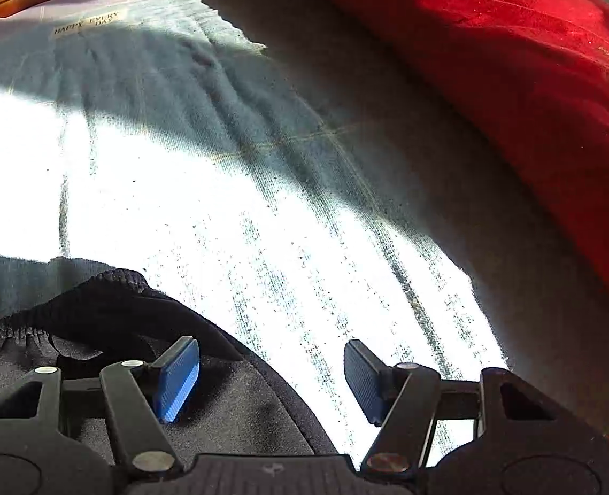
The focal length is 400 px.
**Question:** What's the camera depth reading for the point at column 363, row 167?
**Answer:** About 11.5 inches from the camera.

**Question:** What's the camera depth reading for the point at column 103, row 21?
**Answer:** About 17.4 inches from the camera.

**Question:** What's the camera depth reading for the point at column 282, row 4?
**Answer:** About 19.2 inches from the camera.

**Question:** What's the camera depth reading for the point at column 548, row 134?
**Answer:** About 9.6 inches from the camera.

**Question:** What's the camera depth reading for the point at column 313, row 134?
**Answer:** About 12.1 inches from the camera.

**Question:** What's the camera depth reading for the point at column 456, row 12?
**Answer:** About 11.9 inches from the camera.

